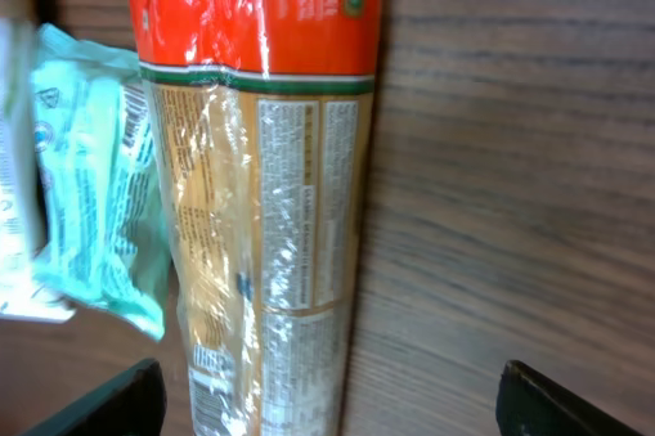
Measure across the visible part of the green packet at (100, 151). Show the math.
True size ≈ 11.9 cm
Edge pixels: (99, 46), (103, 309)
Size in the image = sqrt((103 - 99)^2 + (309 - 46)^2) = 263 px
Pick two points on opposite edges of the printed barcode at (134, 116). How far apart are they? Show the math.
True size ≈ 2.2 cm
Edge pixels: (134, 143), (135, 85)
Size in the image = sqrt((135 - 134)^2 + (143 - 85)^2) = 58 px
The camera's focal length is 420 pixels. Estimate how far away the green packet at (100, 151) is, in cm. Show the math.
Depth = focal length * true size / size in the image = 420 * 11.9 / 263 = 19.0 cm
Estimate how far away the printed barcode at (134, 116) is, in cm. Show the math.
Depth = focal length * true size / size in the image = 420 * 2.2 / 58 = 15.9 cm
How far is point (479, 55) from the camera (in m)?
0.138
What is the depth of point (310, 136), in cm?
12.9
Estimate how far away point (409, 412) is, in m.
0.210
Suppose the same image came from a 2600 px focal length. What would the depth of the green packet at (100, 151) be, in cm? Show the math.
Depth = focal length * true size / size in the image = 2600 * 11.9 / 263 = 117.6 cm
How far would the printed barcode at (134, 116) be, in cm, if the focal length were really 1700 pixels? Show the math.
Depth = focal length * true size / size in the image = 1700 * 2.2 / 58 = 64.5 cm
